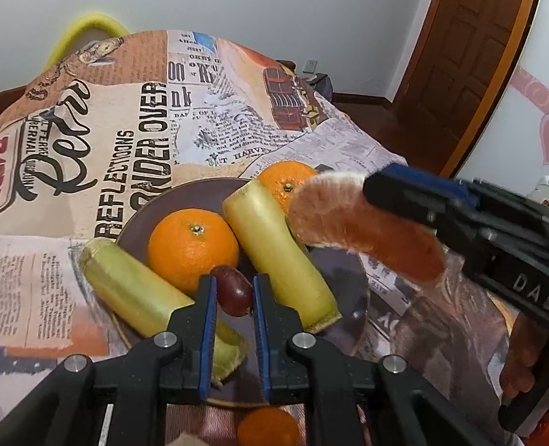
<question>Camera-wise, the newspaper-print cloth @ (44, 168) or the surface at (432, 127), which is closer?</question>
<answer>the newspaper-print cloth @ (44, 168)</answer>
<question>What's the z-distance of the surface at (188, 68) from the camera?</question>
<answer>0.471 m</answer>
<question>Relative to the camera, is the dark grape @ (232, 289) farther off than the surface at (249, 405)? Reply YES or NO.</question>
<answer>NO</answer>
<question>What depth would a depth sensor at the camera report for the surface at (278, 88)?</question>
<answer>0.511 m</answer>
